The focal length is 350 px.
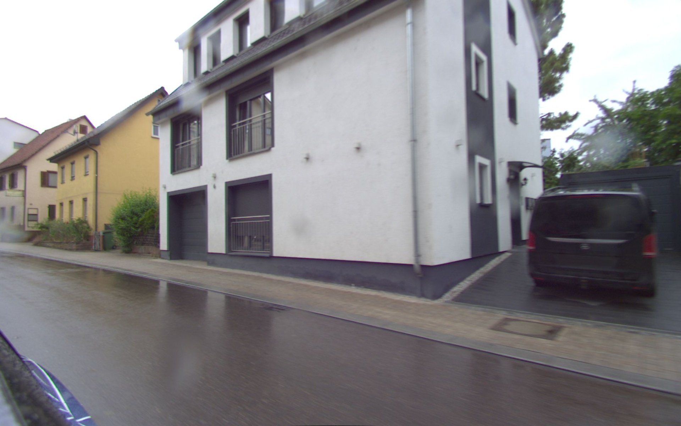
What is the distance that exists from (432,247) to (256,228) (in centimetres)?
548

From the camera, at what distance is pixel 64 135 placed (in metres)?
29.3

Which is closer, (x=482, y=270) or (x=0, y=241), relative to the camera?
(x=482, y=270)

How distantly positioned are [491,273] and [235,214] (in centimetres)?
743

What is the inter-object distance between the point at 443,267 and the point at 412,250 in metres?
0.68

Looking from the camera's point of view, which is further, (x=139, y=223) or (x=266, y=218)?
(x=139, y=223)

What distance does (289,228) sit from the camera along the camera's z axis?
360 inches

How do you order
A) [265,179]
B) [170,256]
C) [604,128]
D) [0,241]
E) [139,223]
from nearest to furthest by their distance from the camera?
[265,179] → [170,256] → [139,223] → [604,128] → [0,241]

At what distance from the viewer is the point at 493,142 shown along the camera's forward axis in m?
9.46

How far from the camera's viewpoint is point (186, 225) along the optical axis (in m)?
13.8

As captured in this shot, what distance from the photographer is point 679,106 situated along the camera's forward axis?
41.9 ft

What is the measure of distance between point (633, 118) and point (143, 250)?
21.3m

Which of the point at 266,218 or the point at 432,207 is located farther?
the point at 266,218

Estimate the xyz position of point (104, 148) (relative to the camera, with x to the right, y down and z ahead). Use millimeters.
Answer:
(-13242, -3532, 20315)

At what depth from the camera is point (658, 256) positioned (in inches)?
209

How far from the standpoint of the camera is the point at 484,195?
8878mm

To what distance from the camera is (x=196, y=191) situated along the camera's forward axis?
40.6 ft

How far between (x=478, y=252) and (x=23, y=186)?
111ft

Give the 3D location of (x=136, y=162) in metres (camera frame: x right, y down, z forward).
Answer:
(-12.15, -2.93, 21.64)

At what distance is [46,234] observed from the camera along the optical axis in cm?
2299

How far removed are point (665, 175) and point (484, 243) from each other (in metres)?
5.77

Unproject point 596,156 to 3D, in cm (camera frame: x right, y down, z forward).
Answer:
(1286, -264, 1740)

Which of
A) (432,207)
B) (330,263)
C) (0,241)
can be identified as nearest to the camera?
(432,207)
